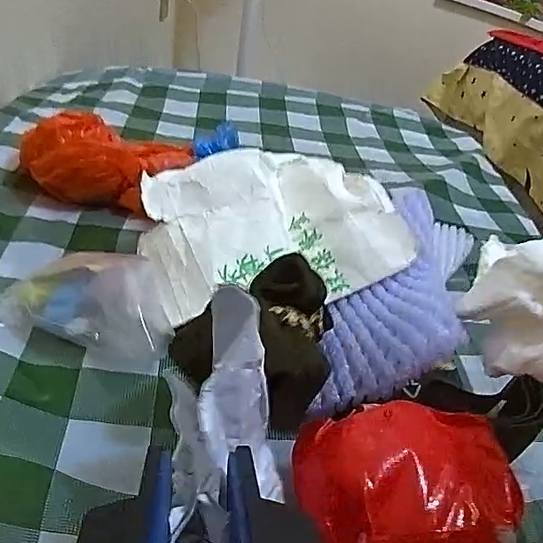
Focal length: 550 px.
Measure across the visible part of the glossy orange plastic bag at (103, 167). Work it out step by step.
Physical size ≈ 4.9 cm
Edge pixels: (91, 206), (115, 130)
Size in pixels = sqrt((115 - 91)^2 + (206 - 130)^2) = 80 px
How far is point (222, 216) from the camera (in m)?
0.247
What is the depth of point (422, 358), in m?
0.213
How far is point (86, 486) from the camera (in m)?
0.179
